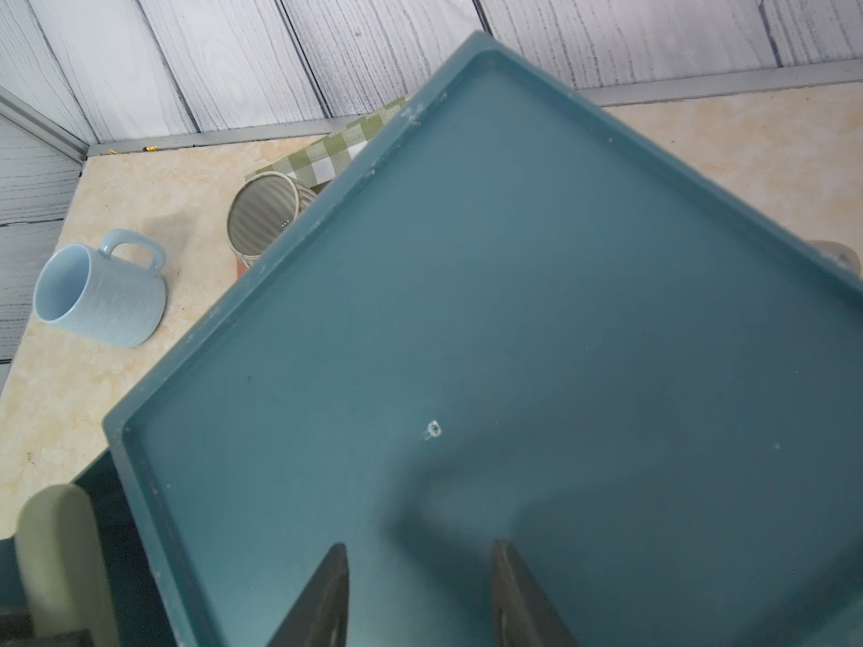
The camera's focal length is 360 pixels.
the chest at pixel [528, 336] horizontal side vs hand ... Right
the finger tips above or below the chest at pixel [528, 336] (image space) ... Below
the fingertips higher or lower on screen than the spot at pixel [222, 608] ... Higher
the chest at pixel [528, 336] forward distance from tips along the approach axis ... 3.8 centimeters
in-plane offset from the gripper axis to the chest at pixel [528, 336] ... Right 3.1 centimeters, then up 3.9 centimeters
